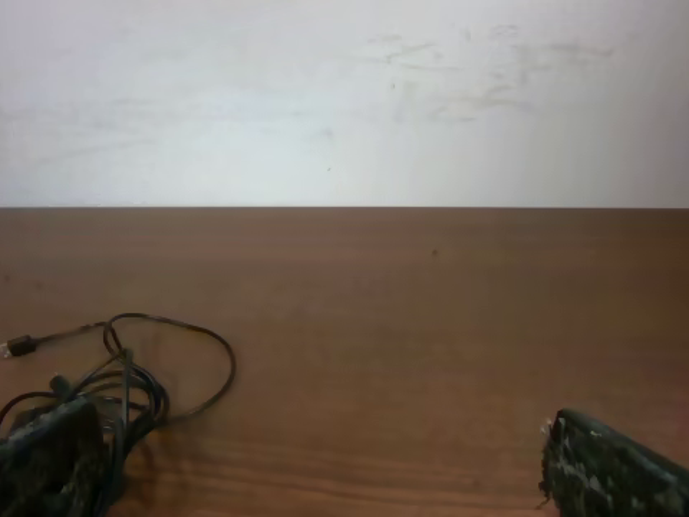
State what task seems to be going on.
The gripper may be about to handle the coiled cable, though the exact task is unclear.
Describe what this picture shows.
A coiled black cable with a plug at one end lies at the left of a brown wooden surface against a scuffed white wall, with two dark, worn gripper fingers at the bottom corners.
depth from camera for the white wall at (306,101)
Approximately 574 millimetres
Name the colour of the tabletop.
Brown
